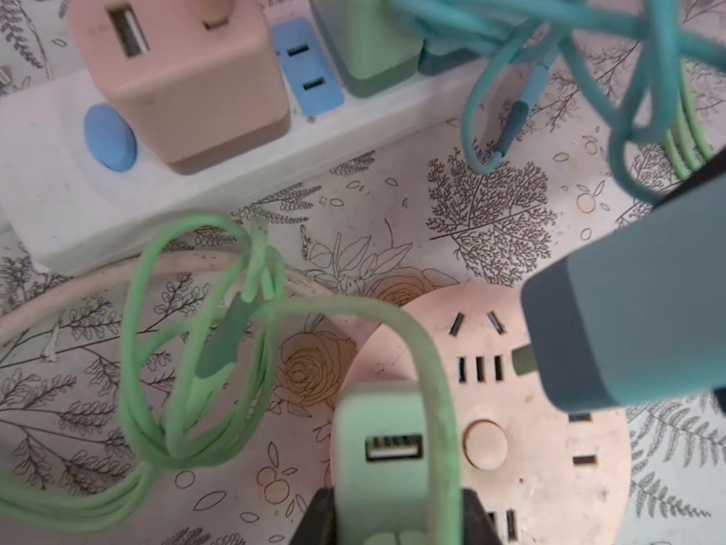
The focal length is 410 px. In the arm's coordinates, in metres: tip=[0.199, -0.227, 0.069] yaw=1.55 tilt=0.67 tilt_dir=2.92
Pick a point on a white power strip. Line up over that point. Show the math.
White power strip: pixel (209, 171)
Going straight down, the gripper lands at: (393, 514)
Gap right in the picture ~ -0.055 m
Gap up in the picture ~ 0.089 m
Picture right, in the arm's axes = (cos(yaw), sin(yaw)) = (cos(1.55), sin(1.55)) = (0.021, 1.000)
Picture up, in the arm's axes = (-sin(yaw), cos(yaw)) = (-1.000, 0.021)
Move = gap right * picture right + gap up * picture up = -0.055 * (0.021, 1.000) + 0.089 * (-1.000, 0.021) = (-0.090, -0.053) m
Goal = tip + move = (0.199, -0.227) + (-0.090, -0.053) = (0.109, -0.280) m
Distance to move = sqrt((-0.090)**2 + (-0.053)**2) = 0.104 m
Lined up before moving (within 0.02 m)? 0.104 >= 0.02, so no
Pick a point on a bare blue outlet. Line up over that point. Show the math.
Bare blue outlet: pixel (307, 67)
Going straight down, the gripper lands at: (393, 514)
Gap right in the picture ~ -0.025 m
Gap up in the picture ~ 0.126 m
Picture right, in the arm's axes = (cos(yaw), sin(yaw)) = (cos(1.55), sin(1.55)) = (0.021, 1.000)
Picture up, in the arm's axes = (-sin(yaw), cos(yaw)) = (-1.000, 0.021)
Move = gap right * picture right + gap up * picture up = -0.025 * (0.021, 1.000) + 0.126 * (-1.000, 0.021) = (-0.127, -0.022) m
Goal = tip + move = (0.199, -0.227) + (-0.127, -0.022) = (0.072, -0.249) m
Distance to move = sqrt((-0.127)**2 + (-0.022)**2) = 0.129 m
Lined up before moving (within 0.02 m)? 0.129 >= 0.02, so no
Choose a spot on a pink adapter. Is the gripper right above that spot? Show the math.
Pink adapter: pixel (182, 61)
Going straight down, the gripper lands at: (393, 514)
Gap right in the picture ~ -0.049 m
Gap up in the picture ~ 0.093 m
Picture right, in the arm's axes = (cos(yaw), sin(yaw)) = (cos(1.55), sin(1.55)) = (0.021, 1.000)
Picture up, in the arm's axes = (-sin(yaw), cos(yaw)) = (-1.000, 0.021)
Move = gap right * picture right + gap up * picture up = -0.049 * (0.021, 1.000) + 0.093 * (-1.000, 0.021) = (-0.094, -0.047) m
Goal = tip + move = (0.199, -0.227) + (-0.094, -0.047) = (0.105, -0.274) m
Distance to move = sqrt((-0.094)**2 + (-0.047)**2) = 0.105 m
Lined up (within 0.02 m)? 0.105 >= 0.02, so no
